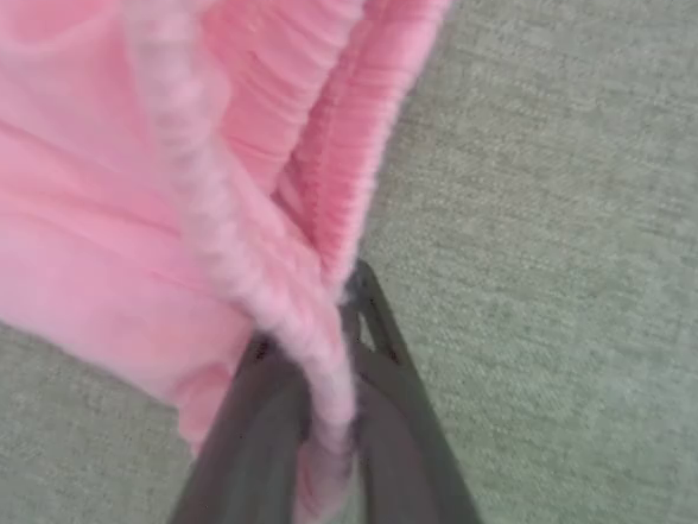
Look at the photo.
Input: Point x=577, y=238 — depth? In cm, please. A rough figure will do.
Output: Approximately 11 centimeters.
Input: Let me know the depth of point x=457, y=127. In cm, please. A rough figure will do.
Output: Approximately 10 centimeters.
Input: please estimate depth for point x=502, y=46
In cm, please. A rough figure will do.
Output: Approximately 10 centimeters.
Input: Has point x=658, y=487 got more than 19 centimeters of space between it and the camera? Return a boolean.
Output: False
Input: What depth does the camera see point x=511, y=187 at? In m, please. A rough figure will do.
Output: Approximately 0.11 meters.
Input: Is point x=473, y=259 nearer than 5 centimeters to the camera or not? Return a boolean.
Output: False
